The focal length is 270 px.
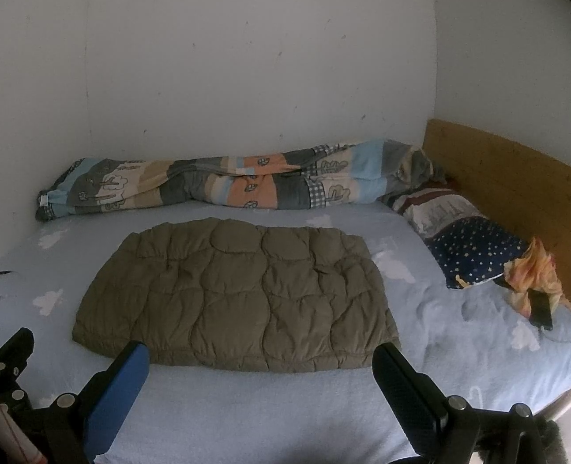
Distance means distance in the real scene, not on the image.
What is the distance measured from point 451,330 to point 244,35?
1.455m

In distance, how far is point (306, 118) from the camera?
133.5 centimetres

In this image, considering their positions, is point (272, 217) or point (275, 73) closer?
point (272, 217)

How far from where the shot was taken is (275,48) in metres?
1.152

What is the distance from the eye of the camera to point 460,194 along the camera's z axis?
0.987m

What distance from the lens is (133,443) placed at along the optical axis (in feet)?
0.808

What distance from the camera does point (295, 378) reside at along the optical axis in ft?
1.210

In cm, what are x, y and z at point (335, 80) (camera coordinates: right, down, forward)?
(27.3, -79.6, 124.8)

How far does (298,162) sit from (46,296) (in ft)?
3.269

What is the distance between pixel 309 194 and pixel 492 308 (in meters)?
0.705

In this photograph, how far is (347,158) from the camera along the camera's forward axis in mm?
1047

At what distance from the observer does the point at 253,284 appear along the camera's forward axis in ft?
1.364

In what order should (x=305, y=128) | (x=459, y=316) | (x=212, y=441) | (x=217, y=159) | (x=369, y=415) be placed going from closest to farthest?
(x=212, y=441) < (x=369, y=415) < (x=459, y=316) < (x=217, y=159) < (x=305, y=128)

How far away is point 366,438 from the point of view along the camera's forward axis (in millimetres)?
293

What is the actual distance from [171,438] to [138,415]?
6.2cm

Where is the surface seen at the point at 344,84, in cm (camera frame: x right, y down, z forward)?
(32.3, -78.0, 126.0)

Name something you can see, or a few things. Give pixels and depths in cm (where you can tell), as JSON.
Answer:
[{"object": "dark phone", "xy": [540, 310]}, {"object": "bed", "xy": [221, 427], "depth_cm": 29.3}, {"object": "orange cloth", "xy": [534, 273]}, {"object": "wooden headboard", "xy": [529, 190]}, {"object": "rolled patchwork blanket", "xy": [230, 181], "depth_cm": 98.5}, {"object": "olive-green quilted coat", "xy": [239, 299], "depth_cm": 38.7}]

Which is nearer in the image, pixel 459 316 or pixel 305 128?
pixel 459 316
